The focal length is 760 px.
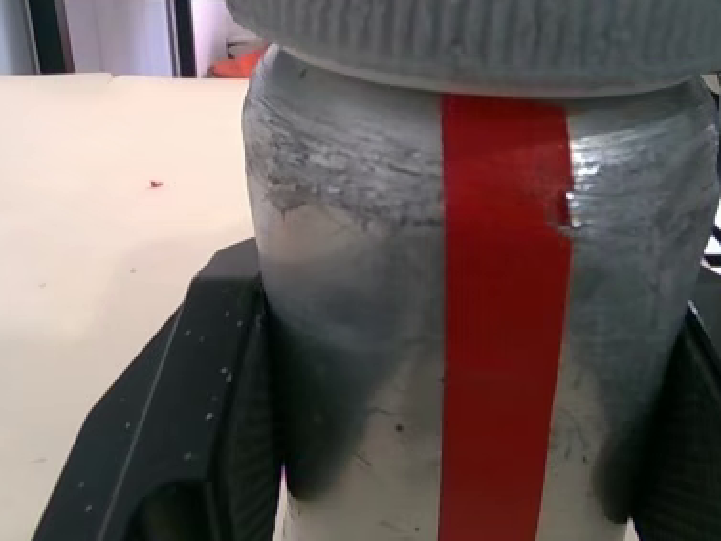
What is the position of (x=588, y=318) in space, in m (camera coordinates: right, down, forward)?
(0.019, 0.004, 0.062)

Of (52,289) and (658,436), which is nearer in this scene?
(658,436)

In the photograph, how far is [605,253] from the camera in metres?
0.06

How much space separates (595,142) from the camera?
0.189ft

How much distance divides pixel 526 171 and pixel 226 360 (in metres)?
0.03

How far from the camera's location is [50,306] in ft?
1.17

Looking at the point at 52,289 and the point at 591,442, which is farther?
the point at 52,289

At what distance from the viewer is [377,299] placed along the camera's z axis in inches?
2.48

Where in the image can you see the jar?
(484, 377)

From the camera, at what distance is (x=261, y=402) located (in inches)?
2.94

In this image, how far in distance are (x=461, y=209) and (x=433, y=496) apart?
0.096ft

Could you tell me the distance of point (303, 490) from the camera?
8.2cm

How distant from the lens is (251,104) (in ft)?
0.22

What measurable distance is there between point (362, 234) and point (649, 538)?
0.156 feet

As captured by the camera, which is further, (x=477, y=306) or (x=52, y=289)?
(x=52, y=289)

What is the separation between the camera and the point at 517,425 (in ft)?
0.22

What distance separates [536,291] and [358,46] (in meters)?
0.02

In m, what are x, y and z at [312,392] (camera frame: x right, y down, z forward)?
(-0.004, 0.011, 0.073)
